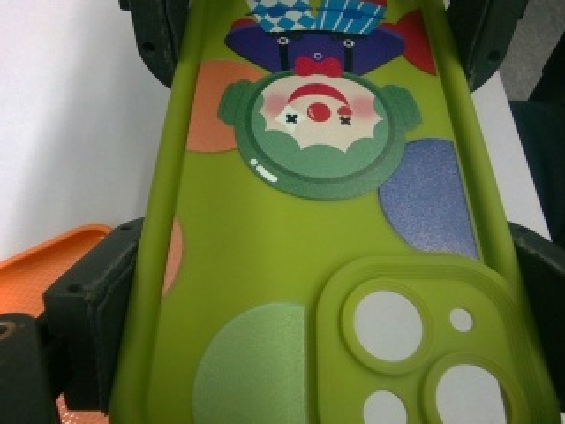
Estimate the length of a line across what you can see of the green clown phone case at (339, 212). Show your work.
Physical span ~ 6.2 cm
Edge pixels: (147, 212), (504, 212)
Span in the image = 504 - 147 = 357 px
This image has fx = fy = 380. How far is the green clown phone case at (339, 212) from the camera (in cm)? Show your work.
Distance from the camera = focal length * physical span / span in the image = 380 * 6.2 / 357 = 6.6 cm
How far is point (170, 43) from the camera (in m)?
0.081
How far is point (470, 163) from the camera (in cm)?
7.1
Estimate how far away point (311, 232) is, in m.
0.066
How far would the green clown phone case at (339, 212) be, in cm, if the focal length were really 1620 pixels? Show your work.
Distance from the camera = focal length * physical span / span in the image = 1620 * 6.2 / 357 = 28.1 cm
